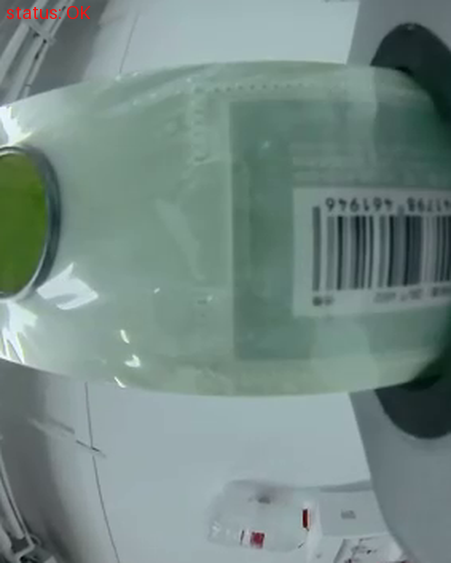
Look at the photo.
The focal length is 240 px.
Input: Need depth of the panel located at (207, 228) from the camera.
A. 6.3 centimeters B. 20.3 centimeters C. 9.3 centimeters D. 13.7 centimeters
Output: A
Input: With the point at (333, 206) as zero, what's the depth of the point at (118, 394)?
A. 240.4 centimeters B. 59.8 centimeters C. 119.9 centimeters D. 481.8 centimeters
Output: C
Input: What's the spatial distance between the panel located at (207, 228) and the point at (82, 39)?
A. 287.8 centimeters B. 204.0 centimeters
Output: A
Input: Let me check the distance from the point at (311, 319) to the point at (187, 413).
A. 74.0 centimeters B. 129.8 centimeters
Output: B
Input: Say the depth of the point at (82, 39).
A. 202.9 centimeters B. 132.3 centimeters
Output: B
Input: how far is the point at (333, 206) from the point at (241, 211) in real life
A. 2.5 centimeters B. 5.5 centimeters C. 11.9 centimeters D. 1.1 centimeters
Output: A
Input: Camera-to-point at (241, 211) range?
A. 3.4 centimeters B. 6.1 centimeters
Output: B
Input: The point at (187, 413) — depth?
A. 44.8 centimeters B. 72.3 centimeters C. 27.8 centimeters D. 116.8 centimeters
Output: D
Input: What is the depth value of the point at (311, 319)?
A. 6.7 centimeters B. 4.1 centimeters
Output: A
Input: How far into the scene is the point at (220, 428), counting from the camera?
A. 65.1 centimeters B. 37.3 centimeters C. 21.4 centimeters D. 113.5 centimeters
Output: D
